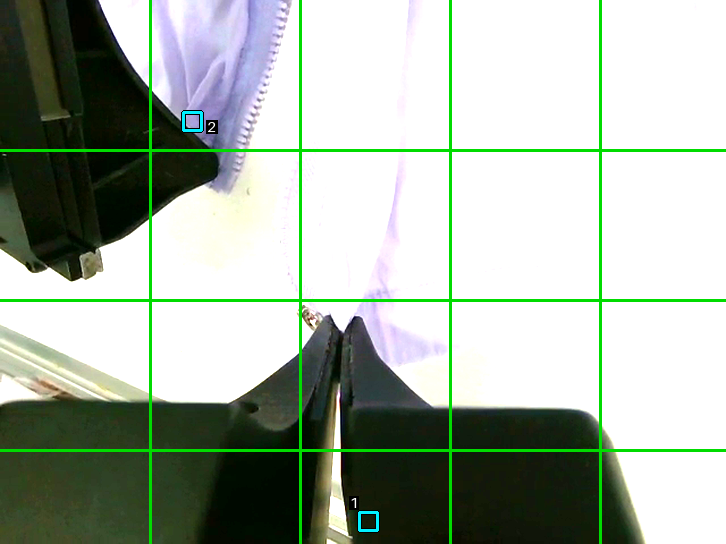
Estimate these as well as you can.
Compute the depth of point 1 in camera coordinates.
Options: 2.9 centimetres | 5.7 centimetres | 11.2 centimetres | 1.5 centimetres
2.9 centimetres
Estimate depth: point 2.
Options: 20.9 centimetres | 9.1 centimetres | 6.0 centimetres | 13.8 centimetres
20.9 centimetres
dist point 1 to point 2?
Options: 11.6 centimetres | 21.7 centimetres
21.7 centimetres
